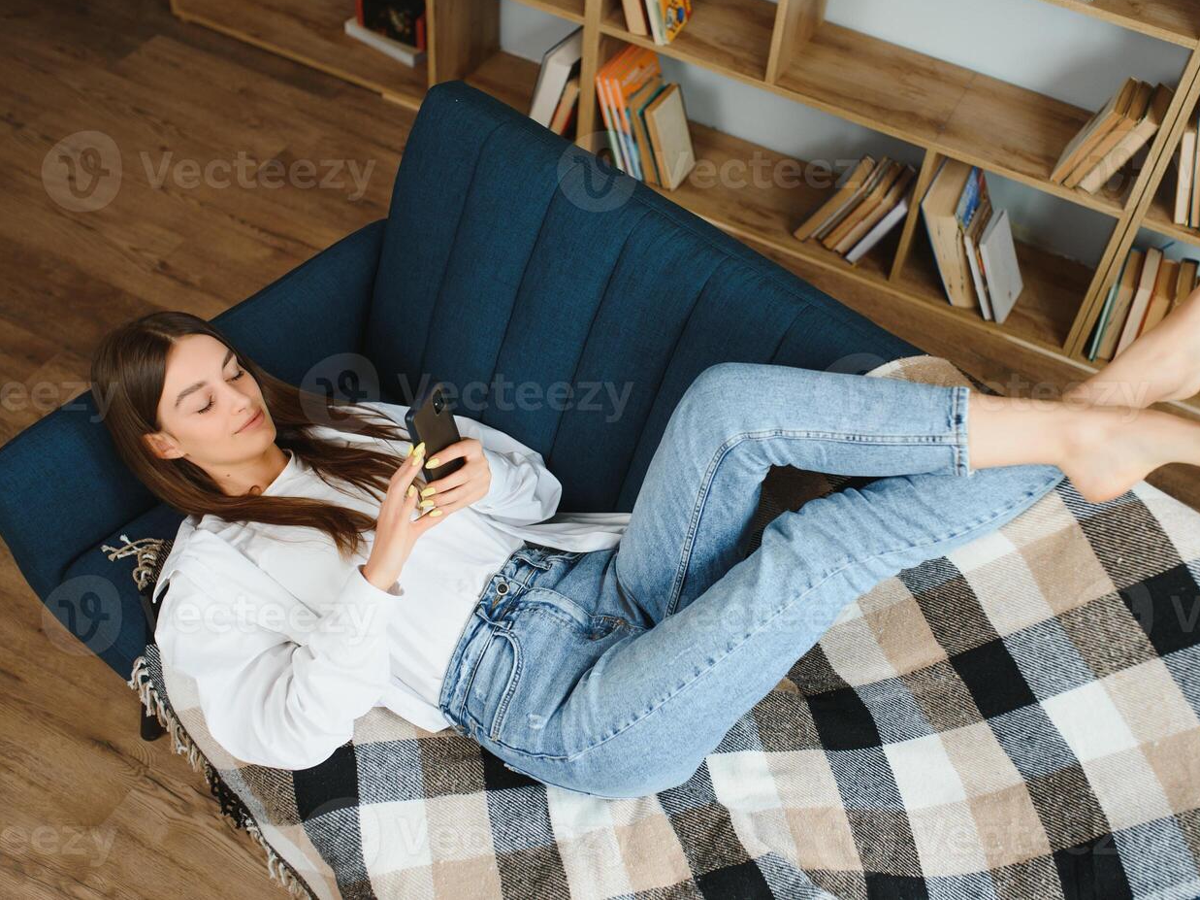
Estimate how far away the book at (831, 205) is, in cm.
272.7
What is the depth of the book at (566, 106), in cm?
284.0
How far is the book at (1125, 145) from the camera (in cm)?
230.7
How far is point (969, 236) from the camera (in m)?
2.576
